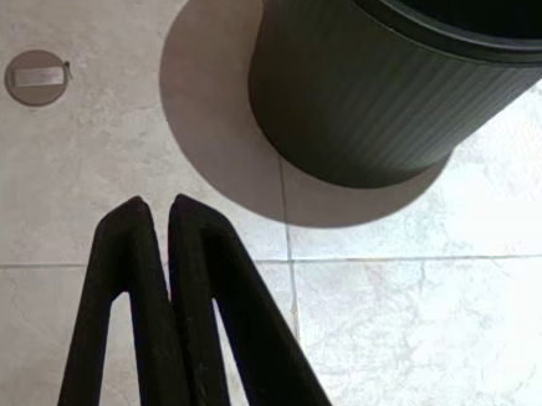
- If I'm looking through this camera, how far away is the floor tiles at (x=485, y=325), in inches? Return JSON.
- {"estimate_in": 29.8}
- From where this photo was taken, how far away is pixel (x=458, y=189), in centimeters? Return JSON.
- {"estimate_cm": 81.4}
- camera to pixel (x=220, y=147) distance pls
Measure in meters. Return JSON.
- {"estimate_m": 0.785}
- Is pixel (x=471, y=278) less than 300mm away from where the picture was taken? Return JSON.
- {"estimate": false}
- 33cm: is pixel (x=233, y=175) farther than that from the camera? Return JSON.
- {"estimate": true}
